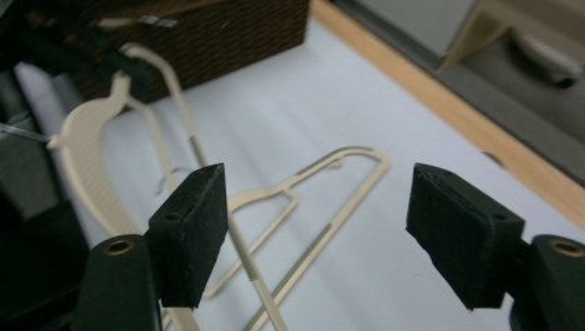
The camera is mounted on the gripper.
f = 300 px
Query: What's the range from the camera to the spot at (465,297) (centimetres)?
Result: About 7.6 centimetres.
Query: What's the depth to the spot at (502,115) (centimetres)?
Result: About 135.7 centimetres.
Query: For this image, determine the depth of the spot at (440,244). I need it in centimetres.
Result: About 8.5 centimetres.
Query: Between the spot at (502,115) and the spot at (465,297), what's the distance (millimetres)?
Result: About 1598 millimetres.
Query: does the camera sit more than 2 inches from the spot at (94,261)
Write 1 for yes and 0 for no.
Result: 1
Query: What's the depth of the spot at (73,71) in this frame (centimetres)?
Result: About 23.8 centimetres.
